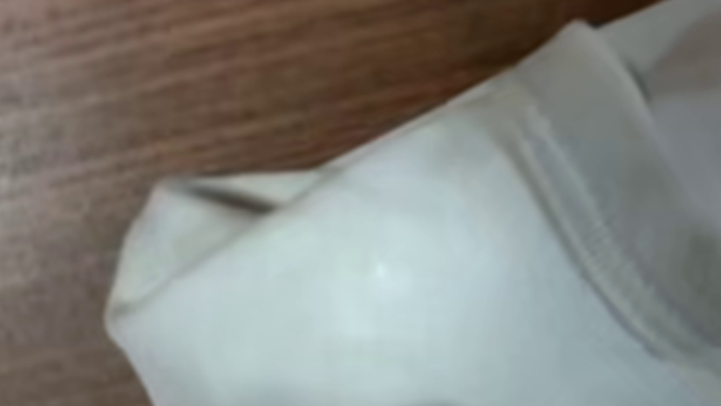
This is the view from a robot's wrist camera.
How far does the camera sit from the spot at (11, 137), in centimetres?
Around 11.6 centimetres.
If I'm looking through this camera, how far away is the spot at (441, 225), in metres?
Somewhere near 0.103 metres.
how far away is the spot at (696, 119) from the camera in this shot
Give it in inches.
About 4.0 inches from the camera.
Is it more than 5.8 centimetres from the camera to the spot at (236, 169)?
Yes
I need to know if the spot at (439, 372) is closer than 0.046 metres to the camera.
No
